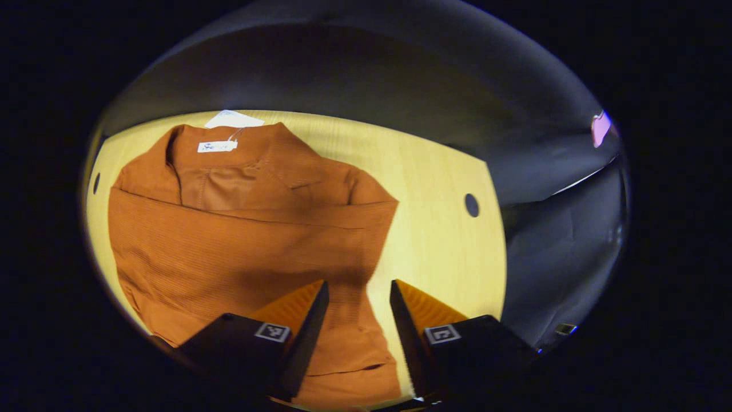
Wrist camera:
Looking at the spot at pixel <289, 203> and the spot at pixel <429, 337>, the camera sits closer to the spot at pixel <429, 337>.
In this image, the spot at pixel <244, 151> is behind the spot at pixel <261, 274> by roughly 3cm.
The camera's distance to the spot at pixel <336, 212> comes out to 21cm.
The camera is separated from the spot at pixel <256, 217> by 17cm.
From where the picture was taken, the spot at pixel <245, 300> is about 14cm away.
